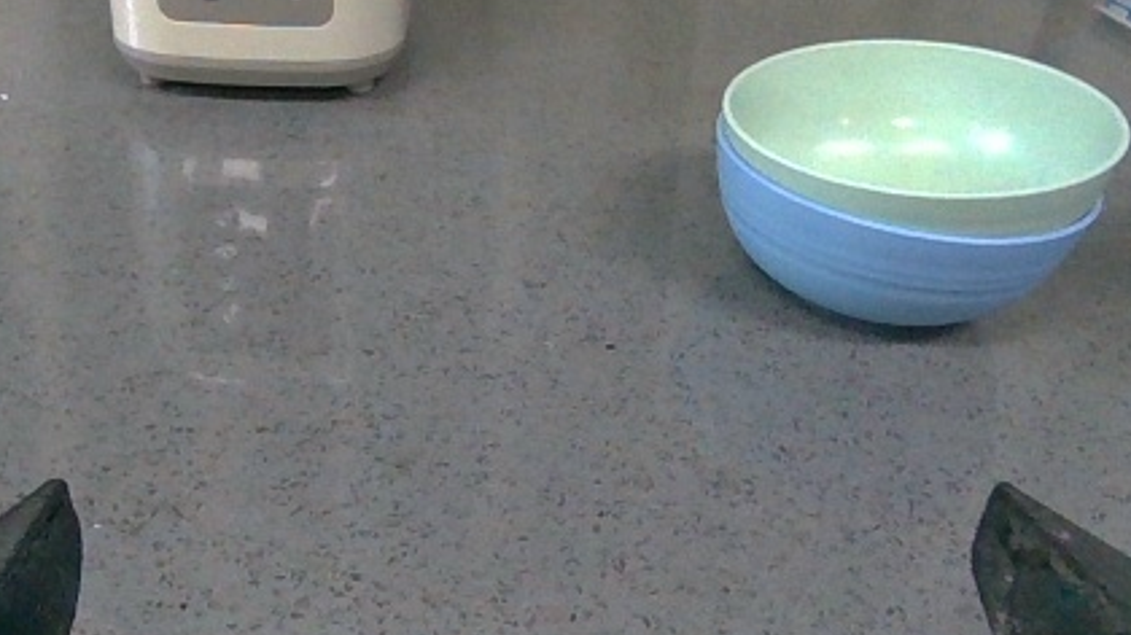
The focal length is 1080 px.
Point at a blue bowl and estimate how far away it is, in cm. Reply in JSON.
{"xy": [863, 267], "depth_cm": 35.7}
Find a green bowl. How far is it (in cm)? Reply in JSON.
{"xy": [946, 138], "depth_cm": 43.4}
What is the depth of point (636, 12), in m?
0.703
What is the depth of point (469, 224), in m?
0.450
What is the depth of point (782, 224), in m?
0.372
